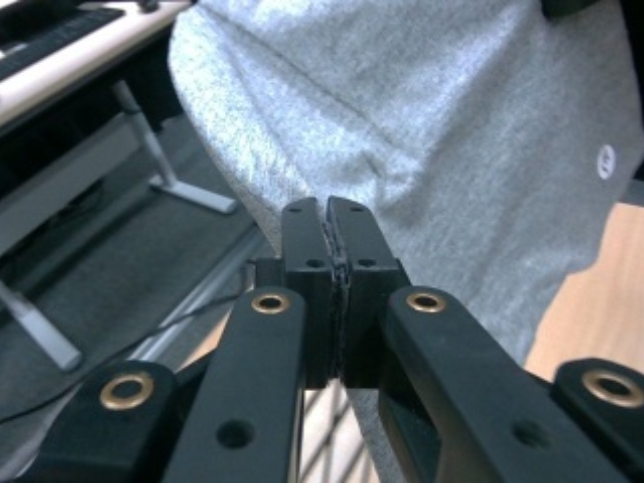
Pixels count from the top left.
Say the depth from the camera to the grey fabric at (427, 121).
Close to 7.0 inches.

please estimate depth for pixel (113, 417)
2.2 inches.

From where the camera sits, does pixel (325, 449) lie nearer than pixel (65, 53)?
yes

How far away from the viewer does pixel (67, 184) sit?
Somewhere near 58.6 inches.

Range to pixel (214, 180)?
Estimated at 73.3 inches.

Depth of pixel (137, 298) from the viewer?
About 57.4 inches.

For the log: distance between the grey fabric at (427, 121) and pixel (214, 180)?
~69.8 inches

